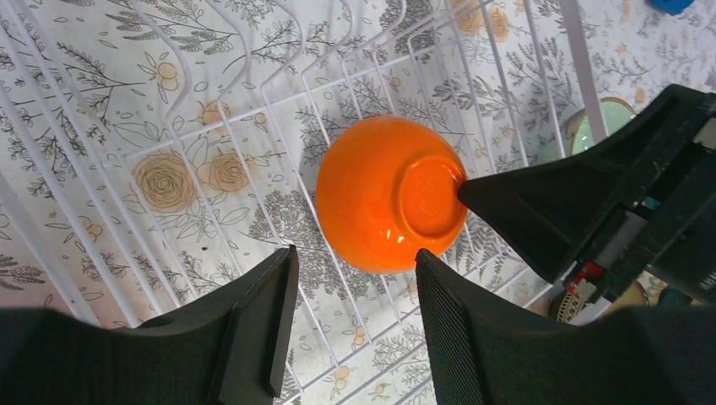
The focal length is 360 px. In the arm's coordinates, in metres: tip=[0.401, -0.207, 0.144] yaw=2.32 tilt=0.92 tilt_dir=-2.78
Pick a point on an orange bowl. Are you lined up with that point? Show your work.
Orange bowl: pixel (391, 173)
Spot straight below the gripper: (276, 224)
Offset right in the picture ≈ 0.050 m
Offset up in the picture ≈ 0.035 m
Picture right, in the arm's axes = (cos(yaw), sin(yaw)) = (cos(2.32), sin(2.32)) = (-0.681, 0.732)
Picture up, in the arm's axes = (-sin(yaw), cos(yaw)) = (-0.732, -0.681)
Move = offset right * picture right + offset up * picture up = 0.050 * (-0.681, 0.732) + 0.035 * (-0.732, -0.681) = (-0.060, 0.013) m
Goal = tip + move = (0.401, -0.207) + (-0.060, 0.013) = (0.341, -0.194) m
Distance to move = sqrt((-0.060)^2 + 0.013^2) = 0.061 m
Lined up (within 0.02 m)? 0.061 >= 0.02, so no
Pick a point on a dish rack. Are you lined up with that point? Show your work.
Dish rack: pixel (411, 63)
Spot straight below the gripper: (276, 224)
Offset right in the picture ≈ 0.114 m
Offset up in the picture ≈ 0.133 m
Picture right, in the arm's axes = (cos(yaw), sin(yaw)) = (cos(2.32), sin(2.32)) = (-0.681, 0.732)
Picture up, in the arm's axes = (-sin(yaw), cos(yaw)) = (-0.732, -0.681)
Move = offset right * picture right + offset up * picture up = 0.114 * (-0.681, 0.732) + 0.133 * (-0.732, -0.681) = (-0.175, -0.007) m
Goal = tip + move = (0.401, -0.207) + (-0.175, -0.007) = (0.226, -0.214) m
Distance to move = sqrt((-0.175)^2 + (-0.007)^2) = 0.175 m
Lined up (within 0.02 m)? 0.175 >= 0.02, so no
